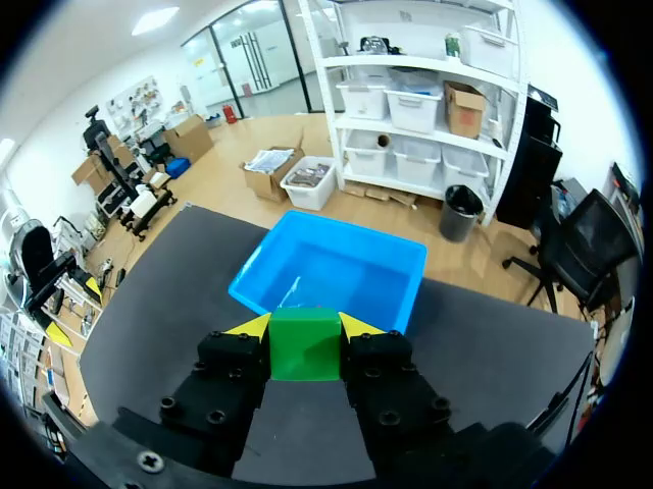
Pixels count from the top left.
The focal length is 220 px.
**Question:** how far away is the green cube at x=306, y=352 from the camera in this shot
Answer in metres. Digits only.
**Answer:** 0.093

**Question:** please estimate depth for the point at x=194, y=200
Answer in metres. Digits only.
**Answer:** 1.934

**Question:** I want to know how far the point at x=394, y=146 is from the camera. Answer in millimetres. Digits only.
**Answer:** 1197

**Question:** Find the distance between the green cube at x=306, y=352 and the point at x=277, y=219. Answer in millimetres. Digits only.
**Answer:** 1452

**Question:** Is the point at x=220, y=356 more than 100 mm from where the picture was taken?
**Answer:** nope

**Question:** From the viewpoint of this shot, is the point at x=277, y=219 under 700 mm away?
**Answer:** nope

